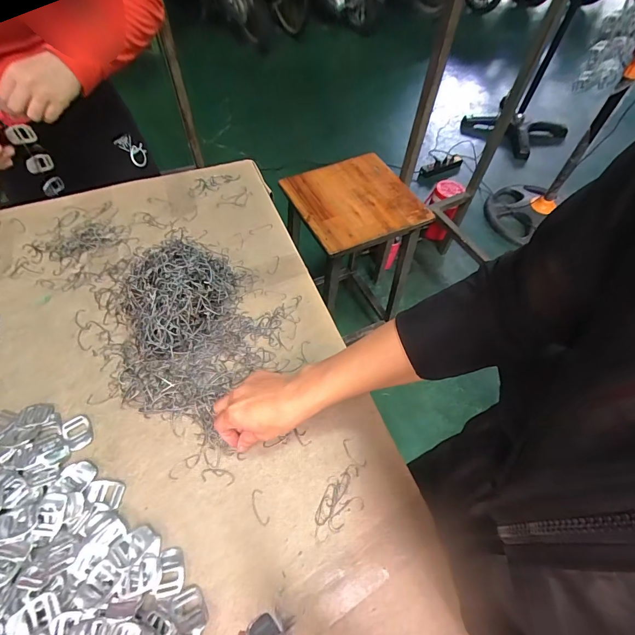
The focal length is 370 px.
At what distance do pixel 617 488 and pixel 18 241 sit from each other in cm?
78.1

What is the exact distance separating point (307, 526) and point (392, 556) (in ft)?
0.304

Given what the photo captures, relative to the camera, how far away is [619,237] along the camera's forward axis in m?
0.203

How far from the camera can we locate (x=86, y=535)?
0.369 meters

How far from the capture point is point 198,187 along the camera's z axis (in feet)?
2.232

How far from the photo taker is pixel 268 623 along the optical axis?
0.710 feet

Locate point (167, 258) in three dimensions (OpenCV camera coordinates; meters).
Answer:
(-0.193, -0.076, 0.471)

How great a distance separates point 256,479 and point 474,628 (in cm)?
24.2

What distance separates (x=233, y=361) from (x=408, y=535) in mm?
292

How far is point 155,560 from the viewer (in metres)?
0.366

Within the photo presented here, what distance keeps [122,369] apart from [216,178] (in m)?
0.403

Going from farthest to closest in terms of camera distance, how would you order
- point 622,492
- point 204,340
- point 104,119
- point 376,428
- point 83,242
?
1. point 104,119
2. point 83,242
3. point 204,340
4. point 376,428
5. point 622,492

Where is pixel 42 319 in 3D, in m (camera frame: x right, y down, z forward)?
(-0.392, 0.004, 0.522)

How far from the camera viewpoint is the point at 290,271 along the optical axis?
0.594 metres

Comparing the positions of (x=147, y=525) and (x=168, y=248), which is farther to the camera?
(x=168, y=248)

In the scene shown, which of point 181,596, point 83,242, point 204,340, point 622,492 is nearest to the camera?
point 622,492

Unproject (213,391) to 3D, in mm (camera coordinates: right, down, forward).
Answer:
(-132, 94, 464)

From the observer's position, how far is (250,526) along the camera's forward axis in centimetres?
39.0

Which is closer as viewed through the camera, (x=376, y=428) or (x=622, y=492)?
(x=622, y=492)

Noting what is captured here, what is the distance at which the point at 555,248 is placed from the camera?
253 mm

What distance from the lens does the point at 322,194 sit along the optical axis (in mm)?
955

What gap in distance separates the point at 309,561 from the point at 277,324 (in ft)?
0.952

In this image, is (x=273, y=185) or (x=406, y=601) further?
(x=273, y=185)
